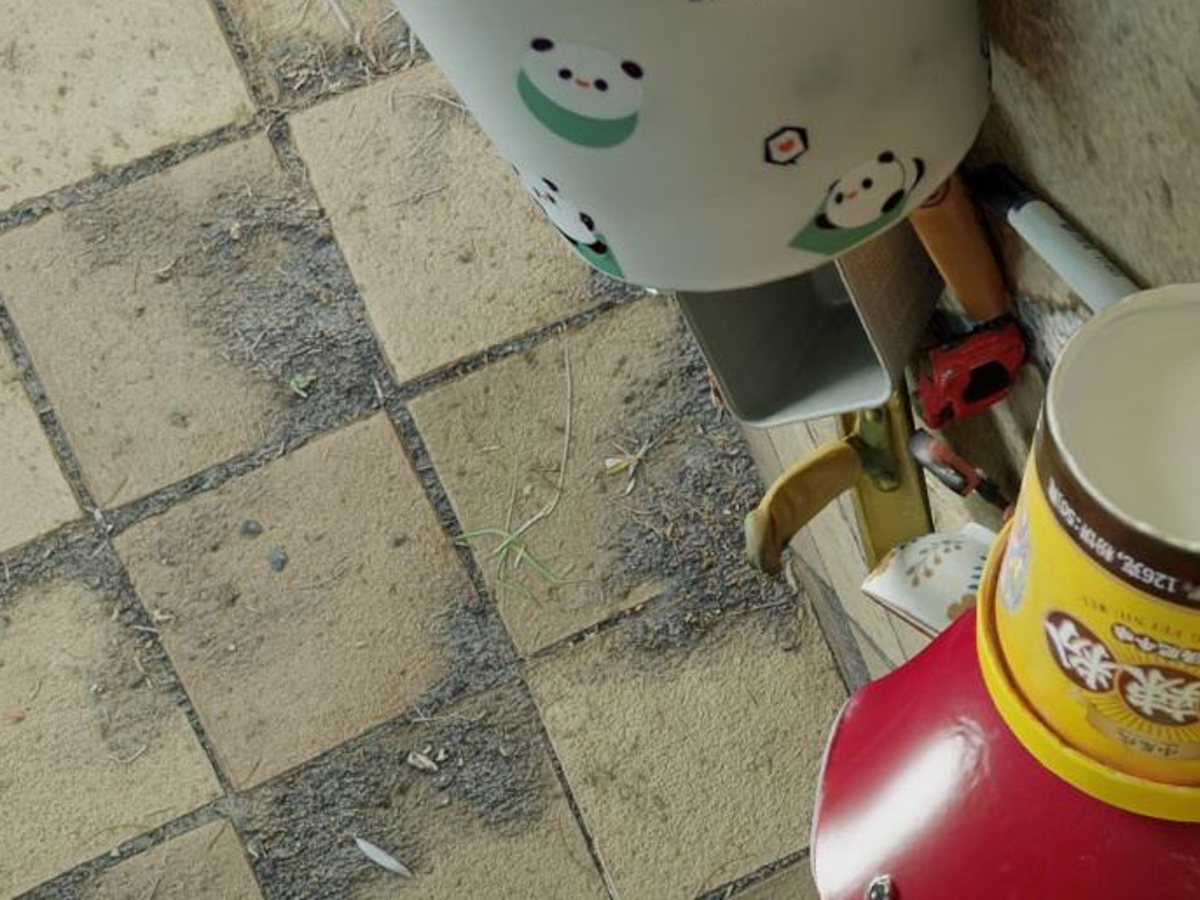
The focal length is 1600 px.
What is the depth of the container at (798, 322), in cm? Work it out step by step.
Edges: (704, 358), (942, 283)
True span across the view ~ 12.2 cm
Span in pixels = sqrt((942 - 704)**2 + (358 - 283)**2) = 250 px
Distance = focal length * true span / span in pixels = 1600 * 12.2 / 250 = 78.1 cm
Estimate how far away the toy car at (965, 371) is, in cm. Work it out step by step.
Edges: (916, 393), (1029, 347)
True span across the view ~ 6.0 cm
Span in pixels = sqrt((1029 - 916)**2 + (393 - 347)**2) = 122 px
Distance = focal length * true span / span in pixels = 1600 * 6.0 / 122 = 78.7 cm
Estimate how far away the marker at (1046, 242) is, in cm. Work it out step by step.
Edges: (982, 166), (1117, 301)
True span across the view ~ 7.2 cm
Span in pixels = sqrt((1117 - 982)**2 + (301 - 166)**2) = 191 px
Distance = focal length * true span / span in pixels = 1600 * 7.2 / 191 = 60.3 cm
